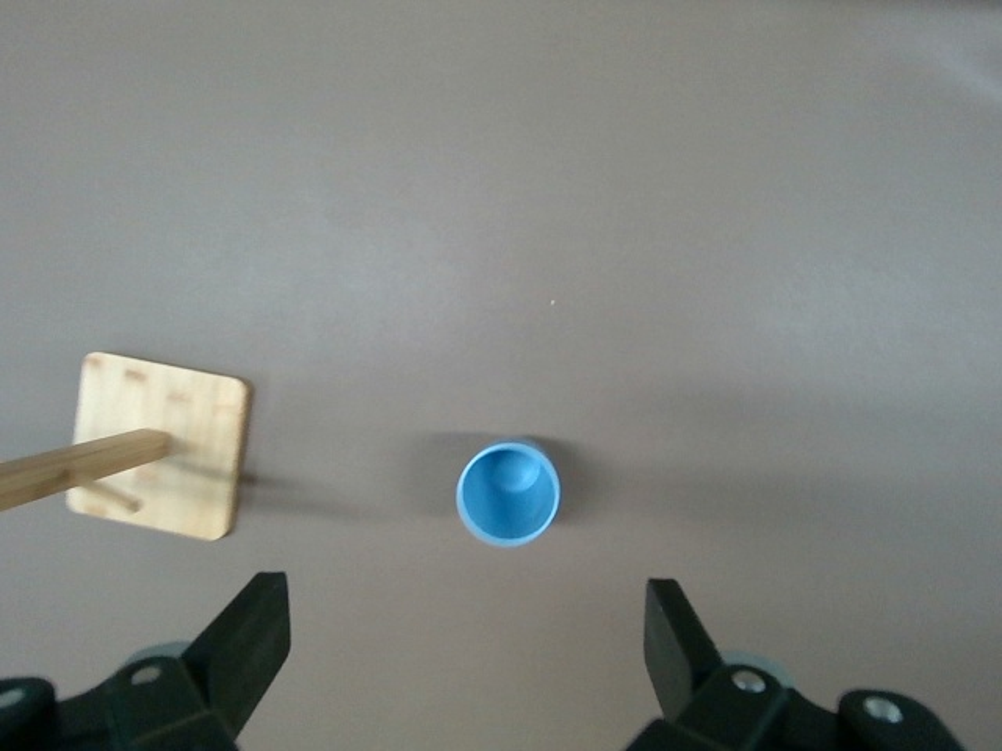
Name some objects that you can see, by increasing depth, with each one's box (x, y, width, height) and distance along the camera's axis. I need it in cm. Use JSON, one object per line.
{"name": "wooden mug holder", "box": [0, 352, 250, 188], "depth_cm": 56.3}
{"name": "blue cup", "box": [457, 441, 103, 107], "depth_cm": 57.1}

